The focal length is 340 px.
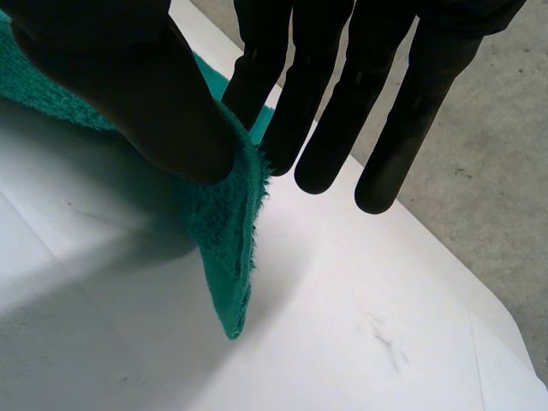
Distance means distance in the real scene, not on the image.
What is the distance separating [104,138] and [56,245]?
9.7 cm

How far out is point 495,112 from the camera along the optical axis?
517 millimetres

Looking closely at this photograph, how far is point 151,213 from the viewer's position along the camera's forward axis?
20.6 centimetres

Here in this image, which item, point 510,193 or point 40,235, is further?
point 510,193

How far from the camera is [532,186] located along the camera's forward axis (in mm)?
520

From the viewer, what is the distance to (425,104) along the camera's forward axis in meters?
0.123

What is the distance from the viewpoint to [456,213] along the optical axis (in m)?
0.576

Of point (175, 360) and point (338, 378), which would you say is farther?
point (338, 378)

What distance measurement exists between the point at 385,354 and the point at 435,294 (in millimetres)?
183

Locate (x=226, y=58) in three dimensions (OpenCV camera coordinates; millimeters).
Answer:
(-73, -234, 547)

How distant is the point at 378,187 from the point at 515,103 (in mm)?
522

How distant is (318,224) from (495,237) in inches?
15.77

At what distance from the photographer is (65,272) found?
0.150m

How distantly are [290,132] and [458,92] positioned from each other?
0.510 m

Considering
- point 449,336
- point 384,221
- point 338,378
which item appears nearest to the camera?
point 338,378

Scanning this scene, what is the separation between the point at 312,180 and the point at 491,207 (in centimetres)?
54.3

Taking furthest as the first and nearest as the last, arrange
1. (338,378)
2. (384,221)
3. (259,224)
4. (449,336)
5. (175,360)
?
(384,221) → (449,336) → (259,224) → (338,378) → (175,360)

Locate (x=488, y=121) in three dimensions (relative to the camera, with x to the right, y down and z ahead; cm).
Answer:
(34.0, -12.8, 52.3)

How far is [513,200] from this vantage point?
0.536 meters

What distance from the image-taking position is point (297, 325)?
0.217 metres

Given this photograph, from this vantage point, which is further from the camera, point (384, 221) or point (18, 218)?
point (384, 221)

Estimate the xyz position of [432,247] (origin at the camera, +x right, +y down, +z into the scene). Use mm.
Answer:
(260, 71, 541)

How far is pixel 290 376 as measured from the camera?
0.187 m
